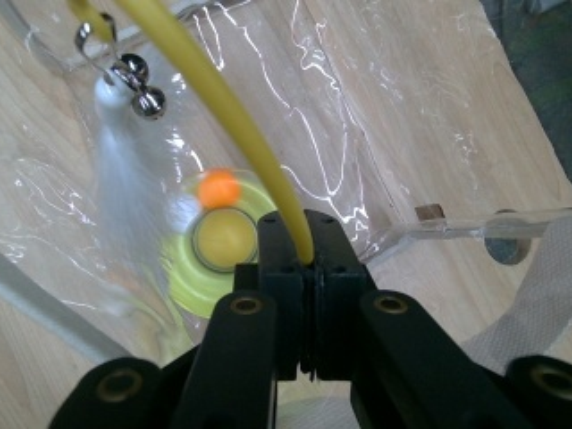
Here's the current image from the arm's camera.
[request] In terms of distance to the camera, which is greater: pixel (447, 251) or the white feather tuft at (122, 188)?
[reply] Pixel (447, 251)
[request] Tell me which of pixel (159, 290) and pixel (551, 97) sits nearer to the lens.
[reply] Pixel (159, 290)
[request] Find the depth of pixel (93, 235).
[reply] 27 centimetres
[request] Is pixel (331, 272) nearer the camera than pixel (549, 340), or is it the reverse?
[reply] Pixel (331, 272)
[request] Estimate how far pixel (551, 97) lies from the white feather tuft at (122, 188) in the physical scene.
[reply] 132 centimetres
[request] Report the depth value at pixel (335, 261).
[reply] 9 centimetres
